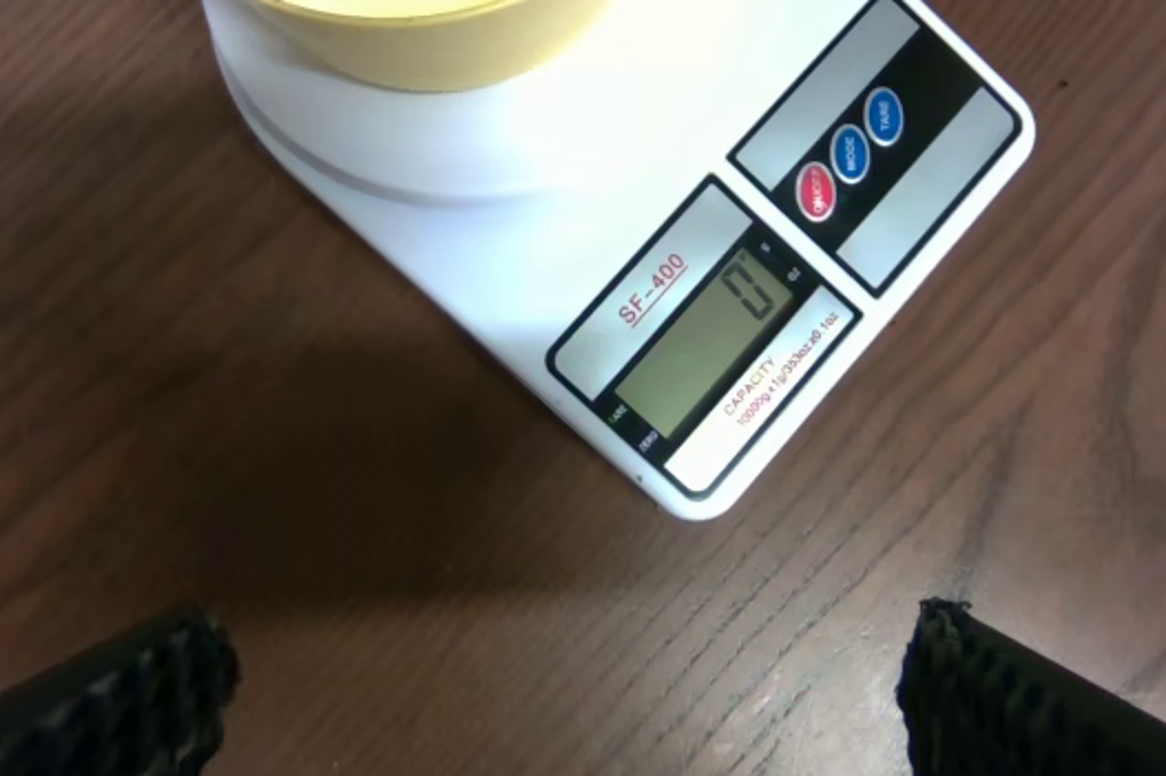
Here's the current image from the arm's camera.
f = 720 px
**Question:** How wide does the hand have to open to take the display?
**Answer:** 0.7 in

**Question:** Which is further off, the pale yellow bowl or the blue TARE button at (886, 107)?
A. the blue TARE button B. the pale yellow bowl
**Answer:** A

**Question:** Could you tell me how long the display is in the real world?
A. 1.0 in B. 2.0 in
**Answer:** B

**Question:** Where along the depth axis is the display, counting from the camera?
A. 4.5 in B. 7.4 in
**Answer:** B

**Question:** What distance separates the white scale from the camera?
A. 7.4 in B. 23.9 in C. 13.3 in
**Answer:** A

